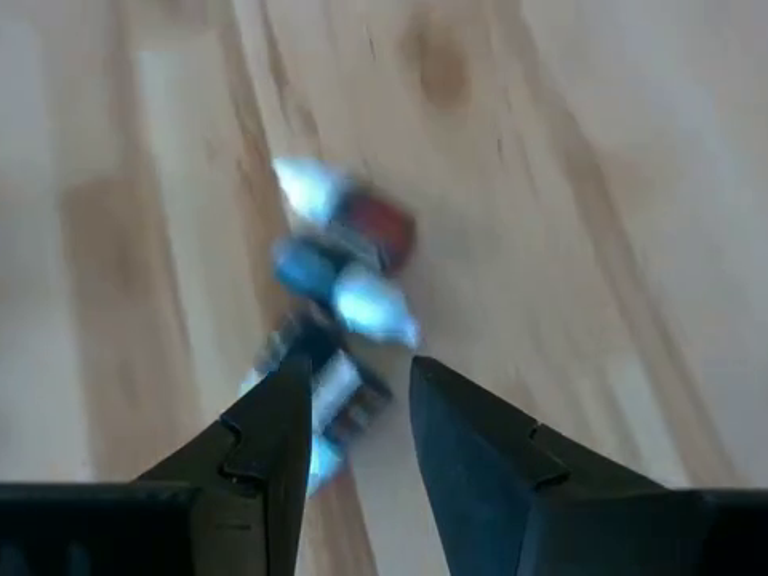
> Hey, how wide's the small bottle located at (362, 223)?
a) 0.030 metres
b) 0.019 metres
c) 0.046 metres
b
> How far back from the lens is the small bottle located at (362, 223)?
a) 0.160 metres
b) 0.269 metres
a
